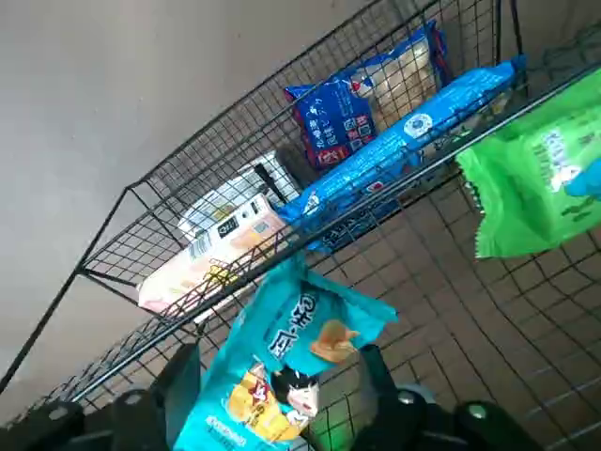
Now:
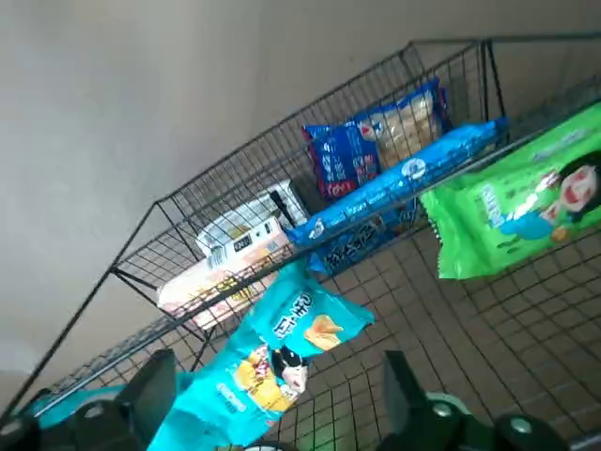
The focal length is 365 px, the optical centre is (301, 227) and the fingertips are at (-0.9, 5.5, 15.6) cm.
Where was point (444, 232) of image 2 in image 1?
[487, 199]
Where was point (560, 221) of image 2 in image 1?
out of view
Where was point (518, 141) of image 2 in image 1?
[576, 72]
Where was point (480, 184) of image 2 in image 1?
[542, 130]
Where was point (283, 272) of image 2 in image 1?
[277, 271]
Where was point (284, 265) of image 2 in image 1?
[278, 261]
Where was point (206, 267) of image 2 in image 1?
[188, 257]
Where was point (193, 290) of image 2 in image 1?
[177, 284]
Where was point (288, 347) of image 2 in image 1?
[291, 367]
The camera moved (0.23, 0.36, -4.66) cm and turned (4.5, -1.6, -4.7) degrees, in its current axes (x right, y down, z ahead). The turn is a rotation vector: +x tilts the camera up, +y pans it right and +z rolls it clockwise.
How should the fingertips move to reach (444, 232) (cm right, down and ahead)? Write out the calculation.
Match in image 1: (487, 199)
Lens distortion: small
Without the rotation = (487, 199) rotated by (-4.5, 1.6, 4.7) degrees = (500, 243)
Disparity in x = 500 − 444 = 56 px
Pixels from centre = 500 − 301 = 199 px
Depth = (focal length × move right − pixels from centre × move ahead) / disparity = (365 × 0.23 − 199 × (-4.66)) / 56 = (83.95 − (-927.34)) / 56 = 1011.29 / 56 = 18.1 cm
Right of the camera = (x − centre x) × depth / focal length = (444 − 301) × 18.1 / 365 = 7.1 cm
Down from the camera = (y − centre y) × depth / focal length = (232 − 227) × 18.1 / 365 = 0.2 cm
From the fingertips = (right, down, depth) − fingertips = (7.1, 0.2, 18.1) − (-0.9, 5.5, 15.6) = (8.0, -5.3, 2.5) cm
Would closing now pinch that exact spot? no
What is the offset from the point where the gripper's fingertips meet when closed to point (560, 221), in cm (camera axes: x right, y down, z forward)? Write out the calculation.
Match in image 1: out of view, so can't triangulate
Estimated depth ≈ 16.5 cm
Right of the camera = (x − centre x) × depth / focal length = (560 − 301) × 16.5 / 365 = 11.7 cm
Down from the camera = (y − centre y) × depth / focal length = (221 − 227) × 16.5 / 365 = -0.3 cm
From the fingertips = (right, down, depth) − fingertips = (11.7, -0.3, 16.5) − (-0.9, 5.5, 15.6) = (12.6, -5.8, 0.9) cm
Would closing now pinch that exact spot? no
